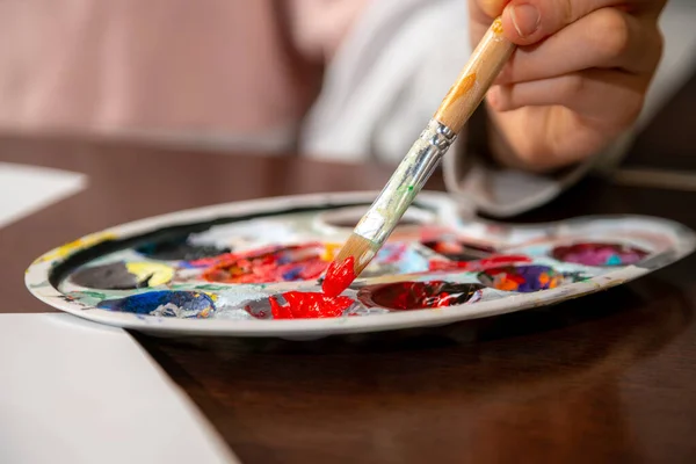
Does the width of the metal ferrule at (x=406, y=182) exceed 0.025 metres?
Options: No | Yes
No
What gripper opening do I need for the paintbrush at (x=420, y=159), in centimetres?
1.2 centimetres
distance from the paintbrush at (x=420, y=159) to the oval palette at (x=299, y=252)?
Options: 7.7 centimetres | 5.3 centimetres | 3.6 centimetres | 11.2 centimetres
7.7 centimetres
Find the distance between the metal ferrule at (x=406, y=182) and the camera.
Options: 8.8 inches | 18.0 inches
18.0 inches
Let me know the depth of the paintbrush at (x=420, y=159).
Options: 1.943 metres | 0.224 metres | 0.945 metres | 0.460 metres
0.460 metres
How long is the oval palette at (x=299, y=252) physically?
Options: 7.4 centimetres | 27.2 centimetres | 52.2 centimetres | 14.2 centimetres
27.2 centimetres
